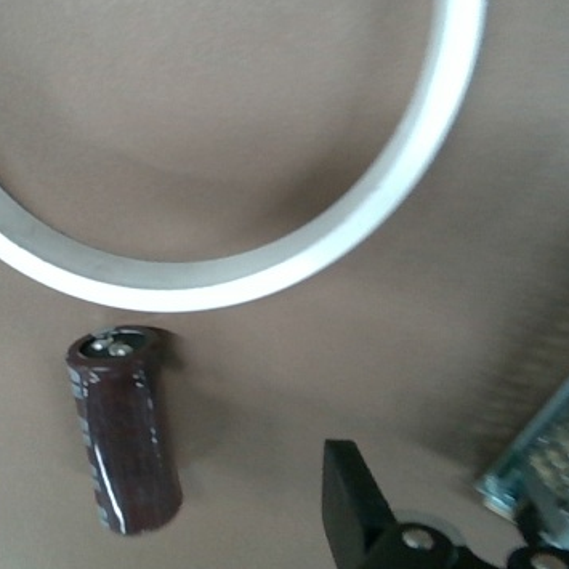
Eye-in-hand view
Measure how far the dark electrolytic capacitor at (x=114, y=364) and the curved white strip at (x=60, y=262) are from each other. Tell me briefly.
Approximately 36 millimetres.
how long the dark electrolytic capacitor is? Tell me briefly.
It's about 66 millimetres long.
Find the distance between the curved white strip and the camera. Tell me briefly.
The camera is 185 millimetres from the curved white strip.
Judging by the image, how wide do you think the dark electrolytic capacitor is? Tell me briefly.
Looks like 27 millimetres.
